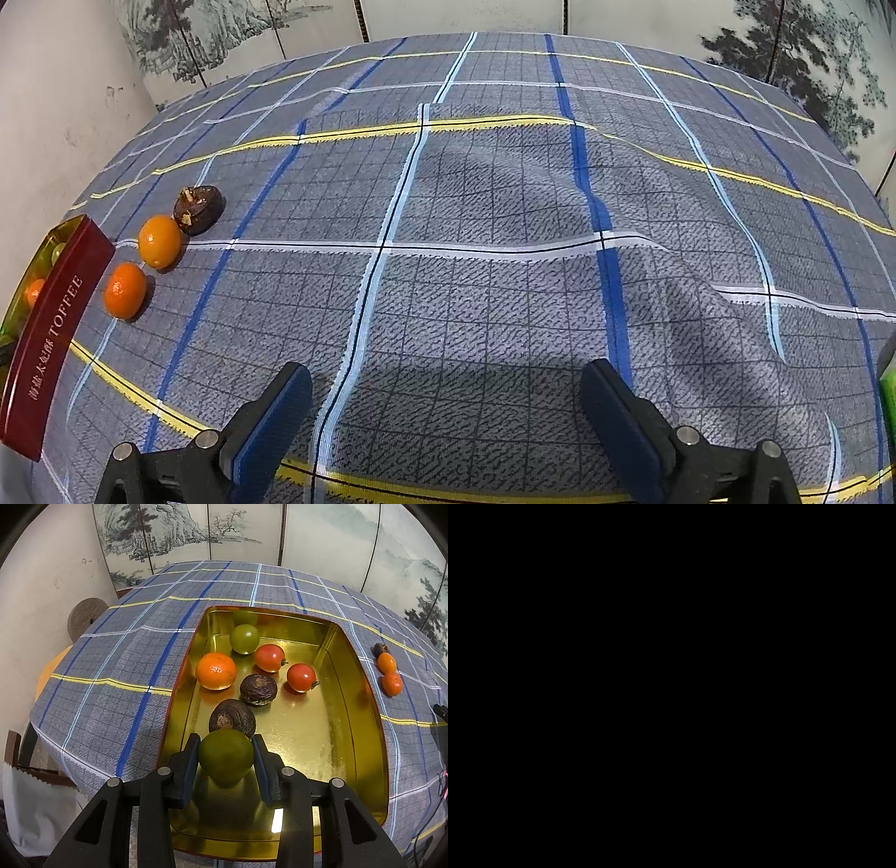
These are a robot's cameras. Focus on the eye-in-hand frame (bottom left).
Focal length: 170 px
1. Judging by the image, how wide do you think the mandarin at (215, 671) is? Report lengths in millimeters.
40
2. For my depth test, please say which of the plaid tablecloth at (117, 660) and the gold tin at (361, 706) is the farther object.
plaid tablecloth
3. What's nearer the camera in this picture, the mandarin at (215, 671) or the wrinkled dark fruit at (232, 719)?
wrinkled dark fruit
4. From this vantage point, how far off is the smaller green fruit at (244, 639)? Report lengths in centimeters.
18.8
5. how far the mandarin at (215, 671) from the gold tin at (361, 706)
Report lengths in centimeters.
15.1
